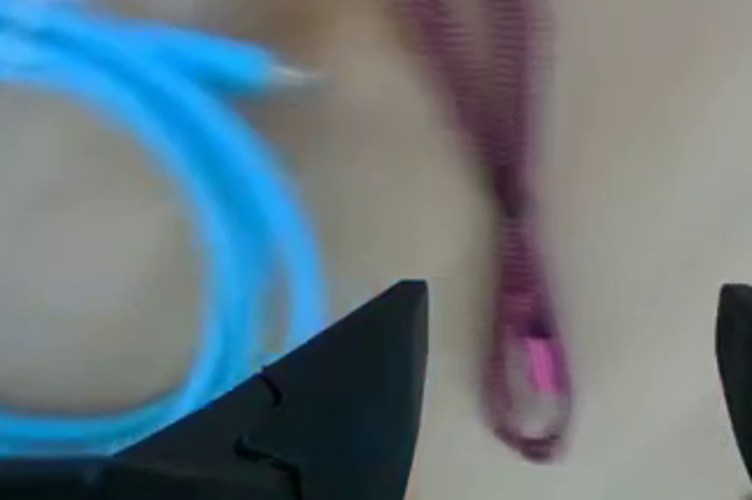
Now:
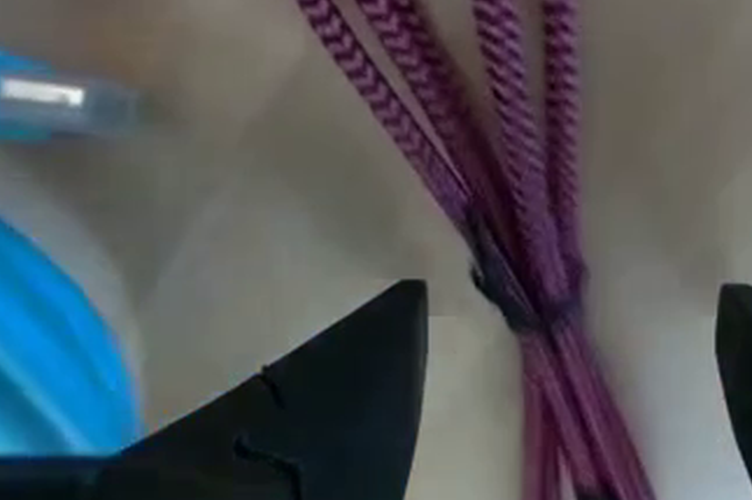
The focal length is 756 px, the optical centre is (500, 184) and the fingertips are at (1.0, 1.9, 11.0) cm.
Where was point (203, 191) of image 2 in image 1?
[343, 132]
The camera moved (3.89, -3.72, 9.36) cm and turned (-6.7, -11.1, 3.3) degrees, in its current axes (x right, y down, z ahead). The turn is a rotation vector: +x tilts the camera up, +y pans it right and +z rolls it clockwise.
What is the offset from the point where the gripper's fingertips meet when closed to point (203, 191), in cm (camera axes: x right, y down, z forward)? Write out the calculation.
In image 1: (343, 132)
Lens distortion: small
Corrected for the turn = (343, 132) rotated by (6.7, 11.1, -3.3) degrees = (485, 49)
Disparity in x = 485 - 203 = 282 px
Pixels from centre = 485 - 500 = -15 px
Depth = (focal length · move right - pixels from centre · move ahead) / disparity = (756 · 3.89 - (-15) · 9.36) / 282 = (2940.84 - (-140.4)) / 282 = 3081.24 / 282 = 10.9 cm
Right of the camera = (x - centre x) · depth / focal length = (203 - 500) · 10.9 / 756 = -4.3 cm
Down from the camera = (y - centre y) · depth / focal length = (191 - 184) · 10.9 / 756 = 0.1 cm
Offset = (right, down, depth) - fingertips = (-4.3, 0.1, 10.9) - (1.0, 1.9, 11.0) = (-5.3, -1.8, -0.1) cm
Between the fingers? no
